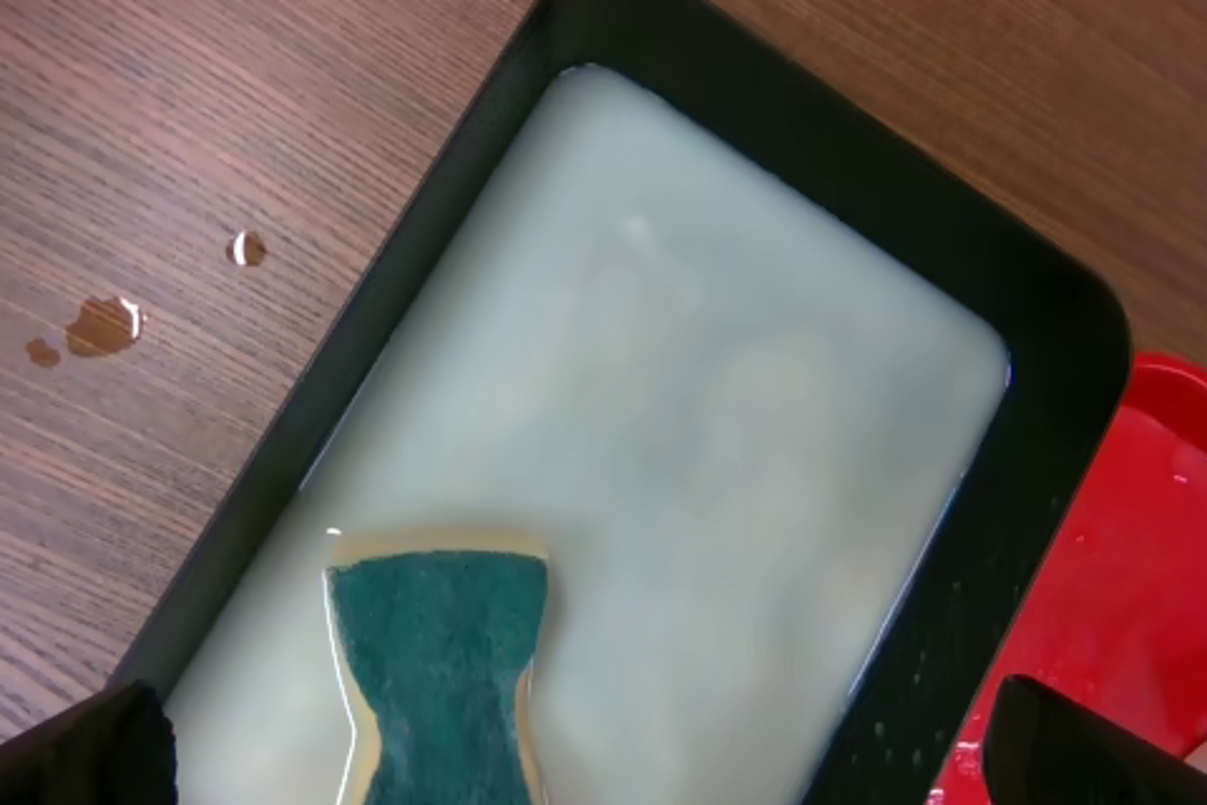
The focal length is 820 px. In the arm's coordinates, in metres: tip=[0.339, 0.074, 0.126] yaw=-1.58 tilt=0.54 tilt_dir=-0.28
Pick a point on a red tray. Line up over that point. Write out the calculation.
Red tray: at (1200, 612)
Going straight down, the gripper lands at: (498, 586)
Offset right in the picture: about 0.231 m
Offset up in the picture: about -0.012 m
Picture right, in the arm's axes = (cos(yaw), sin(yaw)) = (cos(-1.58), sin(-1.58)) = (-0.009, -1.000)
Picture up, in the arm's axes = (-sin(yaw), cos(yaw)) = (1.000, -0.009)
Move = offset right * picture right + offset up * picture up = 0.231 * (-0.009, -1.000) + (-0.012) * (1.000, -0.009) = (-0.014, -0.231) m
Target = tip + move = (0.339, 0.074) + (-0.014, -0.231) = (0.325, -0.157) m
Length of the move = sqrt((-0.014)^2 + (-0.231)^2) = 0.231 m
Lined up already (within 0.02 m)? 0.231 >= 0.02, so no
